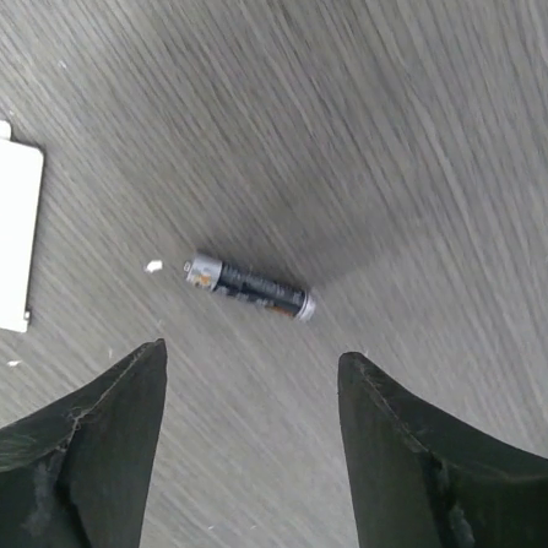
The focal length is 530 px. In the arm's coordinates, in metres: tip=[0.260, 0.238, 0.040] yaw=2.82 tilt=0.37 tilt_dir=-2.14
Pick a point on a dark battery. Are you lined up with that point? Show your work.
Dark battery: at (212, 275)
Going straight down, the gripper lands at: (243, 306)
Error right in the image ≈ -0.009 m
Error up in the image ≈ 0.012 m
Image right, in the arm's axes = (cos(yaw), sin(yaw)) = (cos(2.82), sin(2.82)) = (-0.949, 0.316)
Image up, in the arm's axes = (-sin(yaw), cos(yaw)) = (-0.316, -0.949)
Move = error right × image right + error up × image up = -0.009 × (-0.949, 0.316) + 0.012 × (-0.316, -0.949) = (0.005, -0.014) m
New position = tip + move = (0.260, 0.238) + (0.005, -0.014) = (0.265, 0.224) m
Length of the move = √(0.005² + (-0.014)²) = 0.015 m
Lined up (within 0.02 m)? 0.015 < 0.02, so yes
